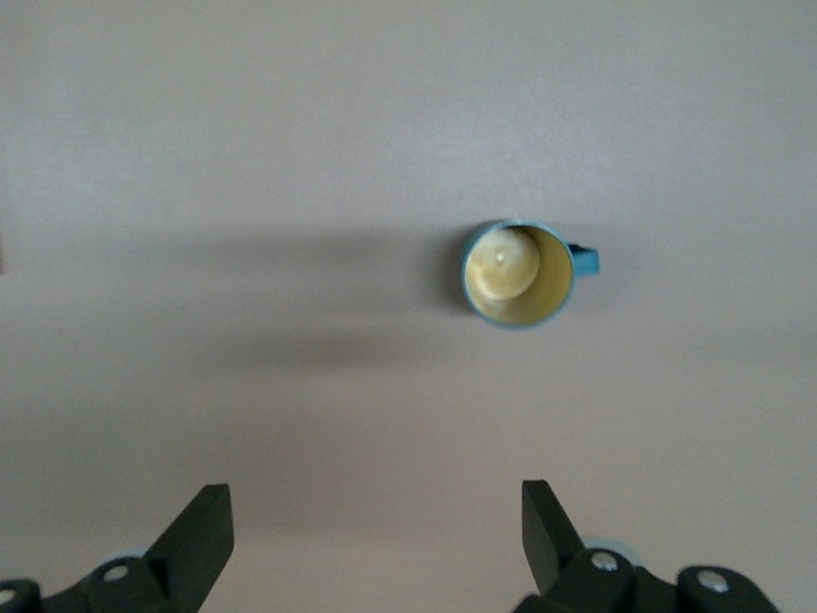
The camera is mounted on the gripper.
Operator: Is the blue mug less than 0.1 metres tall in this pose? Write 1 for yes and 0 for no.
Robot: 1
